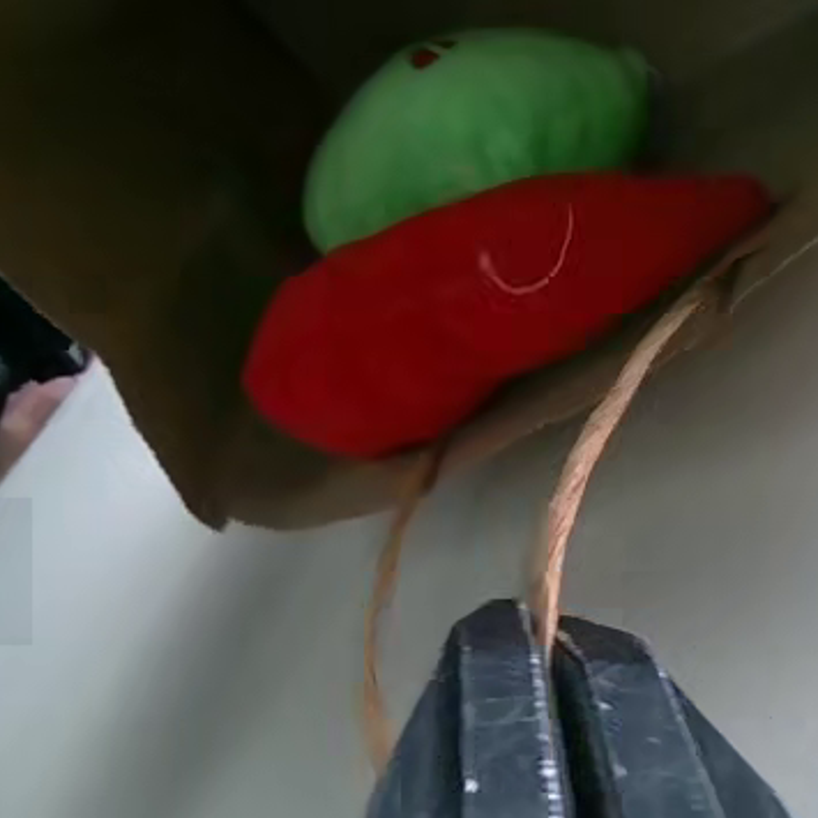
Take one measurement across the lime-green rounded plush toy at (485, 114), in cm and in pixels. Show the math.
Physical size ≈ 7.3 cm
Endpoints: (313, 164), (645, 69)
Size in pixels = √((645 − 313)² + (164 − 69)²) = 345 px
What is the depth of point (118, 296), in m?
0.193
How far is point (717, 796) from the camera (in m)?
0.064
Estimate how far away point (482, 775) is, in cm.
6.3
